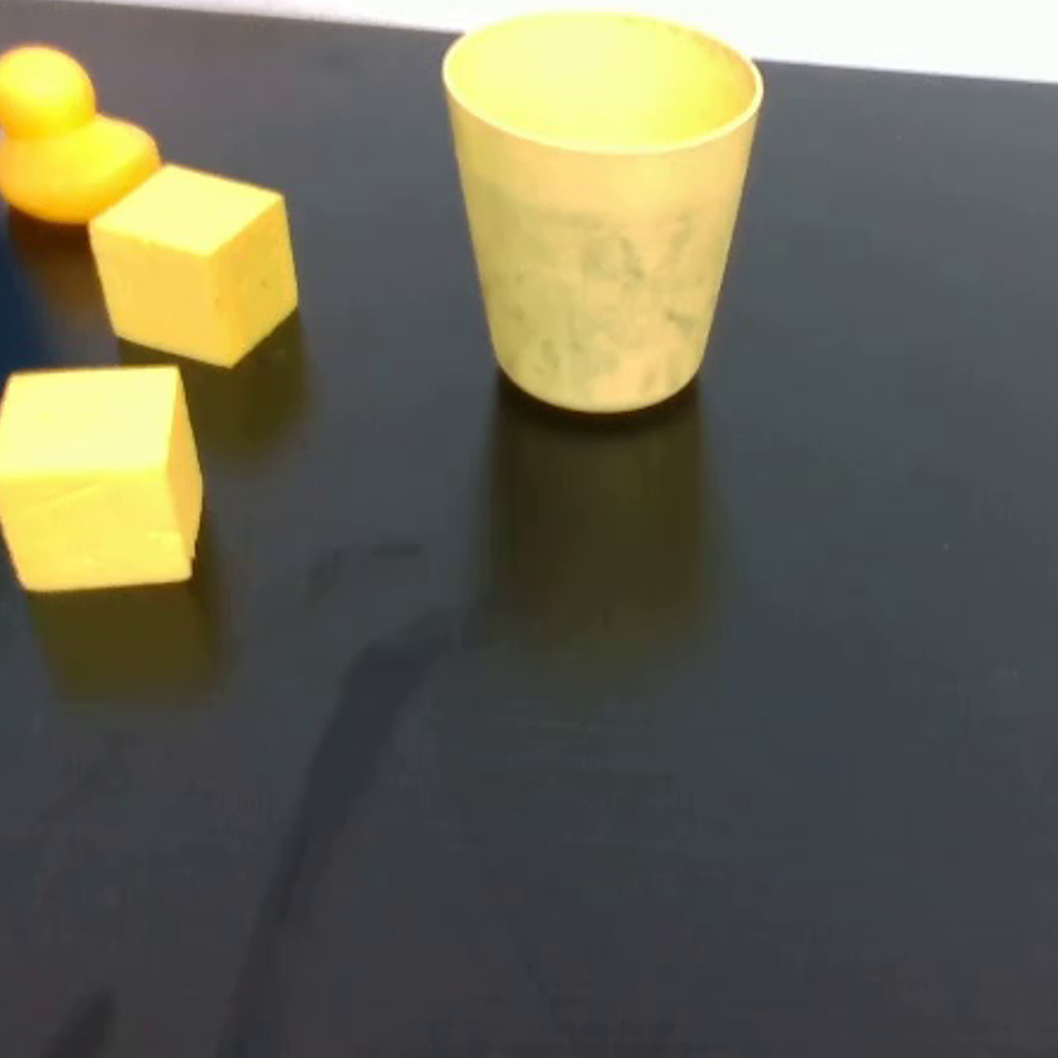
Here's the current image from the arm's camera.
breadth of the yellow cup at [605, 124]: 6.6 centimeters.
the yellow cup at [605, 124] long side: 10.6 centimeters.
